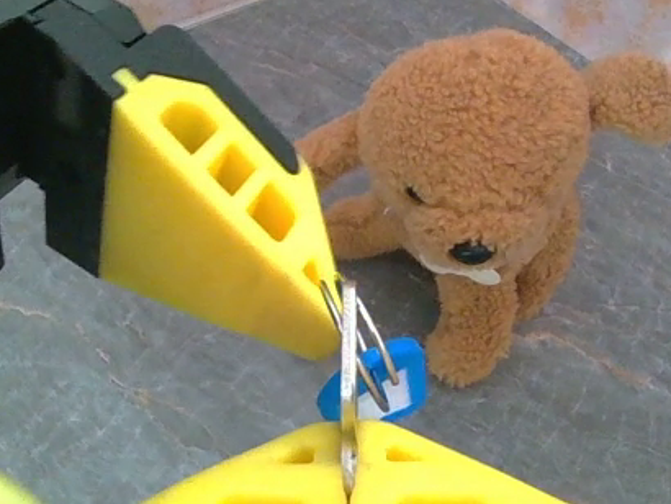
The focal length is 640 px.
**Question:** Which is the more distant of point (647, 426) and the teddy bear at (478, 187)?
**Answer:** point (647, 426)

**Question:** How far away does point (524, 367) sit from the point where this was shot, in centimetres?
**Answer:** 43.0 centimetres

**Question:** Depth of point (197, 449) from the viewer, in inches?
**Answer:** 15.6 inches

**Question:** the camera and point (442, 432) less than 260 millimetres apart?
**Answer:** no

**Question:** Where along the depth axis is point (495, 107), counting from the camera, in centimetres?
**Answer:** 28.0 centimetres

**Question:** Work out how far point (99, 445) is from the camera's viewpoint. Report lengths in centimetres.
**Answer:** 39.6 centimetres

